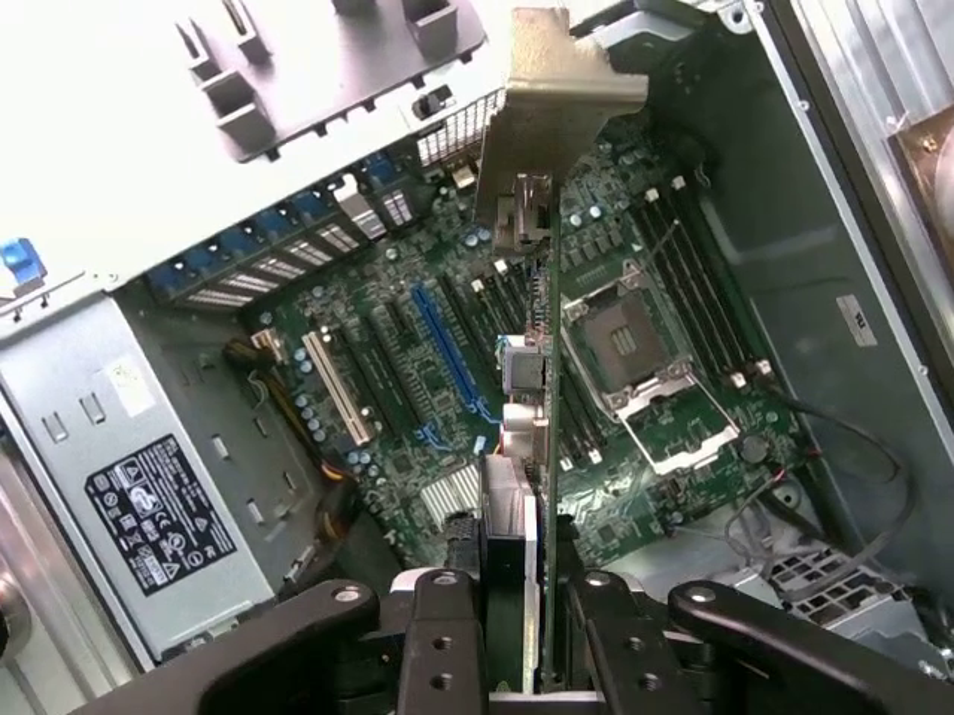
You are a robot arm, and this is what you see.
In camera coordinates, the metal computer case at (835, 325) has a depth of 34cm.
